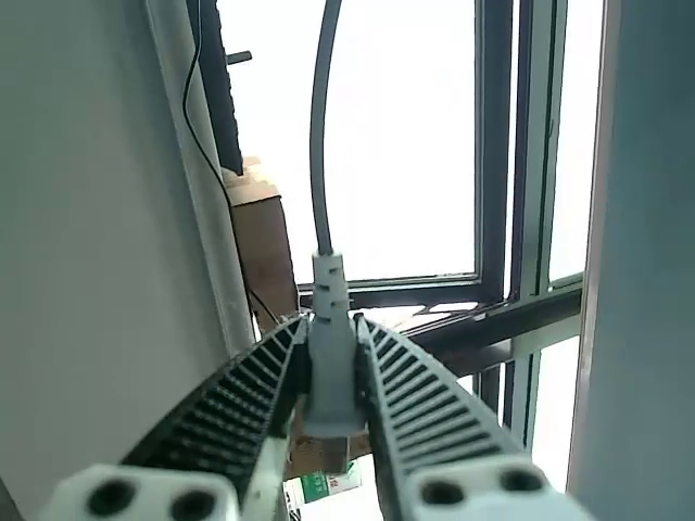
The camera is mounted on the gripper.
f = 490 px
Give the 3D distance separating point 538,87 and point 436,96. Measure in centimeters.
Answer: 18
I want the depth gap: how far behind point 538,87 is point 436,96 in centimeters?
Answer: 13
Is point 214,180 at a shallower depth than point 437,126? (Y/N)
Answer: Y
